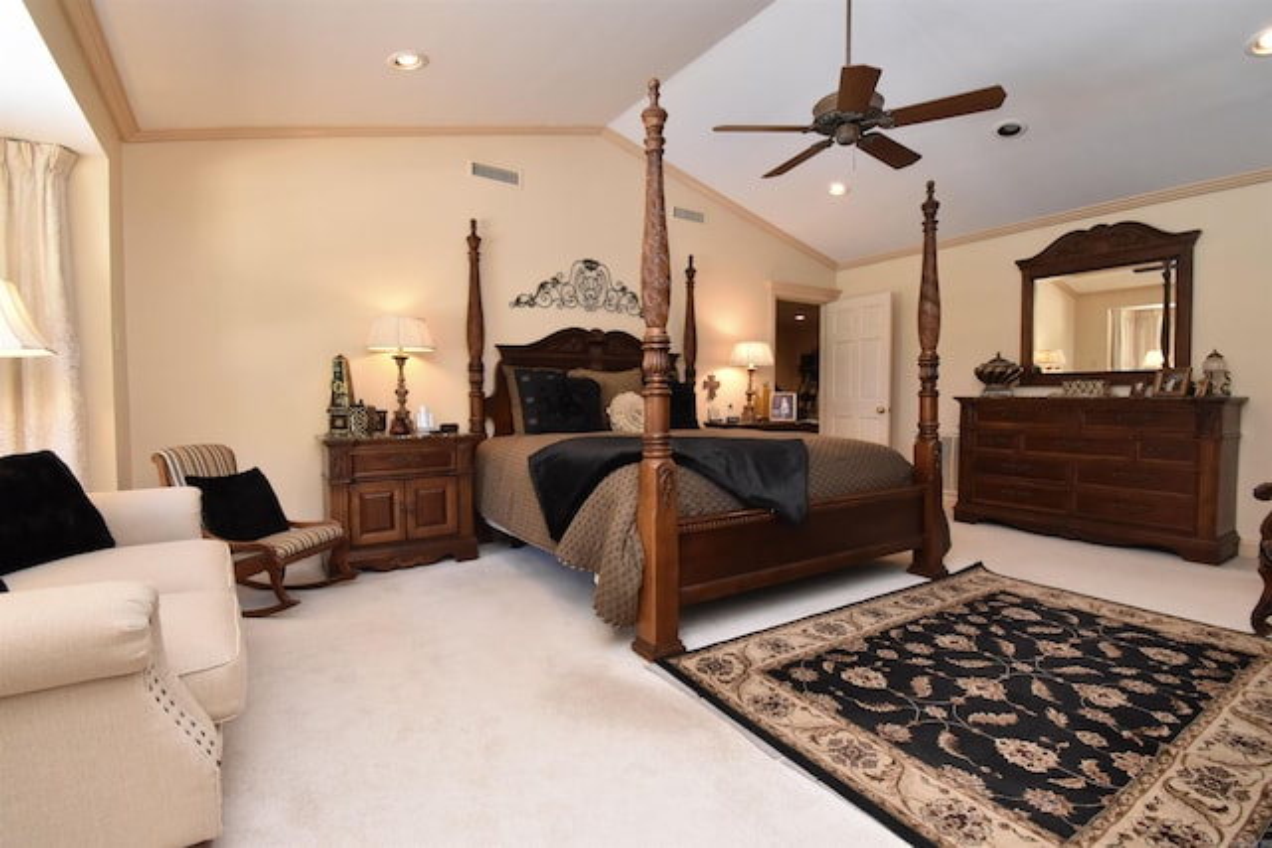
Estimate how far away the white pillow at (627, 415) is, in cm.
442.6
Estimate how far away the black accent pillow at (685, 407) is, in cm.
490.6
